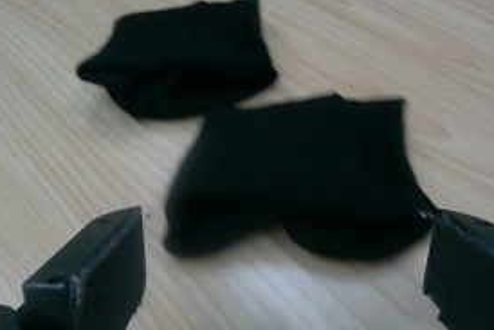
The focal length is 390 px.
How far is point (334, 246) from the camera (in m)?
0.157
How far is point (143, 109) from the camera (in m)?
0.202
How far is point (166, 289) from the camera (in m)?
0.157
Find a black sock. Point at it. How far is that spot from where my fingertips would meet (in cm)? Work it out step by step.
Where the fingertips would meet: pixel (277, 237), depth ≈ 11.2 cm
Black sock: pixel (181, 64), depth ≈ 19.7 cm
Ahead = object depth − fingertip depth = 19.7 − 11.2 = 8.5 cm
Right of the fingertips ≈ -4.2 cm
Down from the fingertips ≈ -8.2 cm
Distance = √(ahead² + right² + down²) = √(8.5² + (-4.2)² + (-8.2)²) = 12.5 cm
